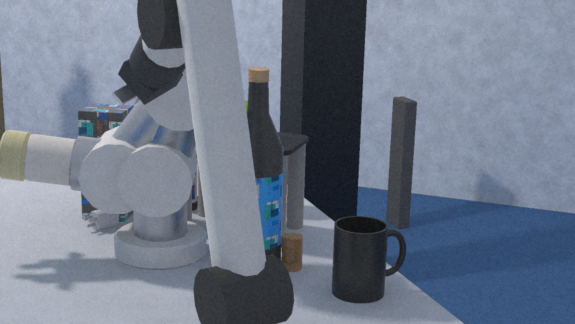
**What's the camera's distance to the mug at pixel (362,258)?
(a) 1.18m
(b) 0.71m**
(a) 1.18m

**Verify: point (196,302) has smaller depth from the camera than the charger at pixel (101,220).
(a) No
(b) Yes**
(b) Yes

**Looking at this photo, what's the depth of the cylinder at pixel (292,251)?
(a) 1.29m
(b) 0.90m**
(a) 1.29m

**Could you tell me how far apart the mug at pixel (362,258) and the charger at pixel (101,220) really are?
(a) 0.28m
(b) 0.49m**
(b) 0.49m

**Estimate the distance between the camera and point (221,312).
(a) 1.77m
(b) 0.94m**
(b) 0.94m

**Tell me if point (363,295) is nearer to the camera than 0.67m.
(a) No
(b) Yes**
(a) No

**By how much does the camera's distance to point (325,17) exceed its distance to point (290,242)?
(a) 2.42m
(b) 1.36m**
(b) 1.36m

